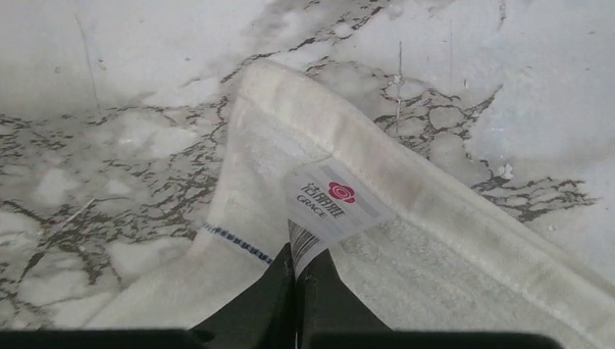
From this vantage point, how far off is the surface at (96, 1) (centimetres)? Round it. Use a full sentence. The distance between the lens and the surface at (96, 1) is 16 cm.
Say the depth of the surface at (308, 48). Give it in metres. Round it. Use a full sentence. The camera sees the surface at (308, 48) at a depth of 0.16 m.
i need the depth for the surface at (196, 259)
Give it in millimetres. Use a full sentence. The range from the camera to the surface at (196, 259) is 166 mm.
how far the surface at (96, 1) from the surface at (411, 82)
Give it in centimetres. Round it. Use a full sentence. Going straight from the surface at (96, 1) to the surface at (411, 82) covers 11 cm.
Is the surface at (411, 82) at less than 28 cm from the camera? Yes.
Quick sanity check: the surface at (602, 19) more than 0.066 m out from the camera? Yes.
